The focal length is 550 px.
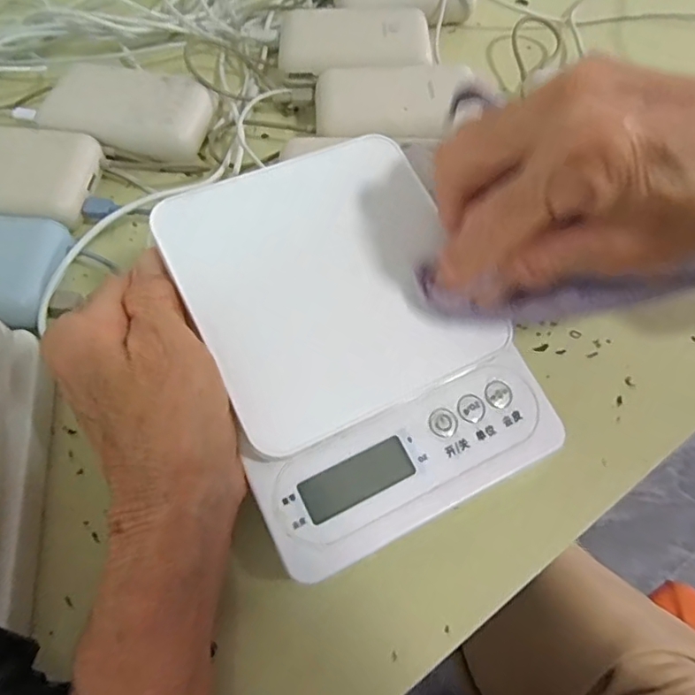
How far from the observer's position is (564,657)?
445mm

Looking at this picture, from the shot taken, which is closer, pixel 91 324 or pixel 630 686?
pixel 91 324

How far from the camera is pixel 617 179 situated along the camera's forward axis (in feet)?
0.564

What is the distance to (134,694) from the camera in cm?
16.9

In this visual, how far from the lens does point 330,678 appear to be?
221 mm

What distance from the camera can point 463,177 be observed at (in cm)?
21.2

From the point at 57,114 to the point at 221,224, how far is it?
0.620ft

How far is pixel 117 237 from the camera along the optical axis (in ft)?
1.076

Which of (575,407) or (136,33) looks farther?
(136,33)

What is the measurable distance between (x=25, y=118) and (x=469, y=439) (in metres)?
0.340

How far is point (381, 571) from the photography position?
0.778 feet

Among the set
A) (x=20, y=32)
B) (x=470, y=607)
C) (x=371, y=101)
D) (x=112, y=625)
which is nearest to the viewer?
(x=112, y=625)

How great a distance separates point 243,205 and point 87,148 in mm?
152

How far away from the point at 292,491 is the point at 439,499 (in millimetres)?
61

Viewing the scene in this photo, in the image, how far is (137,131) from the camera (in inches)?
13.30

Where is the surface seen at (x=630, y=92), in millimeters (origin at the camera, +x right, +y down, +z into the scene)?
(92, -82, 179)

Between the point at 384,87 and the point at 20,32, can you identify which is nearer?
the point at 384,87

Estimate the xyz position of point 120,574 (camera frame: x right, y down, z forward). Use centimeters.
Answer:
(-7.3, 7.3, 17.9)

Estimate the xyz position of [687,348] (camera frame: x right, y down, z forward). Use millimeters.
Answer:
(177, 1, 287)

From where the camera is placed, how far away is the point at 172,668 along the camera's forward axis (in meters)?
0.182

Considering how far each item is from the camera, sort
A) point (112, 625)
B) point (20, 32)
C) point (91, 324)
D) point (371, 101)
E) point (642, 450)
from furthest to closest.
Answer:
1. point (20, 32)
2. point (371, 101)
3. point (642, 450)
4. point (91, 324)
5. point (112, 625)

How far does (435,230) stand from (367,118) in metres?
0.123

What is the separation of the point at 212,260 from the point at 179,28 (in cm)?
26.3
